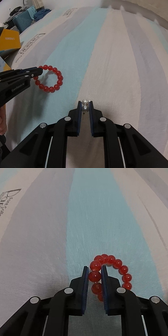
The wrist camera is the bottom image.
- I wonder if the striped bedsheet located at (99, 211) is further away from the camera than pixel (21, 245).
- Yes
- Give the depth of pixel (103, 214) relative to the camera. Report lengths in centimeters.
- Around 22.4 centimeters
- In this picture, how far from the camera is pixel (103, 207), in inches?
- Around 9.3 inches
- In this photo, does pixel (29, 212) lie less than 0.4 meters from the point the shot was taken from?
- Yes
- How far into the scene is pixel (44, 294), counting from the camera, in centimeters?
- Around 14.5 centimeters
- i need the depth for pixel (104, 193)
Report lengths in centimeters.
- Around 26.4 centimeters
